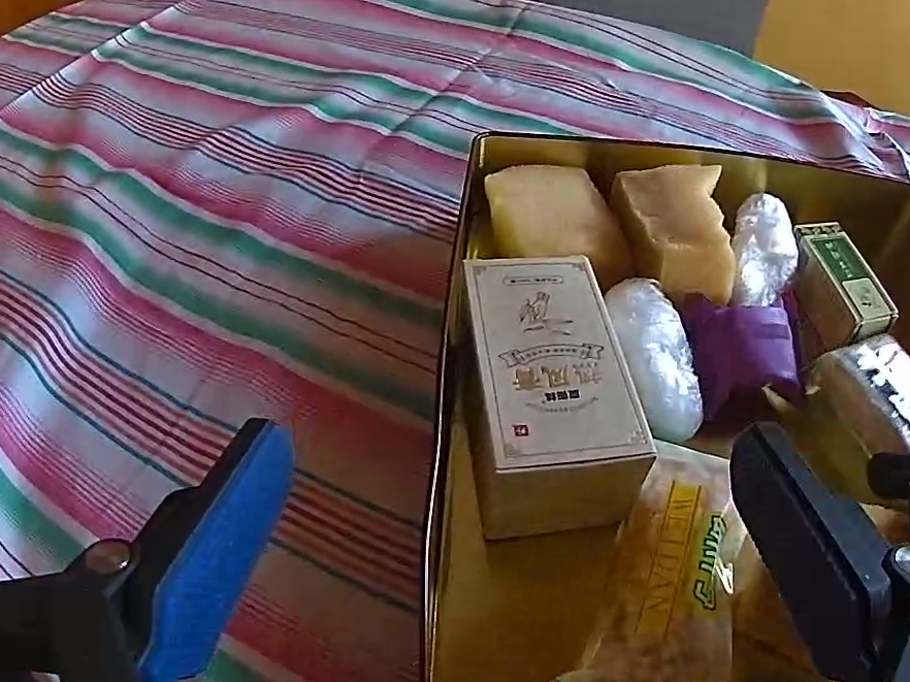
Operator: I'm curious how wide the tan sponge block located at (671, 219) is. Answer in centimeters. A rough figure will do.
Robot: Around 5 centimetres, I'd say.
Operator: Between the gold tin box and the tan sponge block located at (671, 219), which is further from where the shot was taken?
Robot: Farther: the tan sponge block
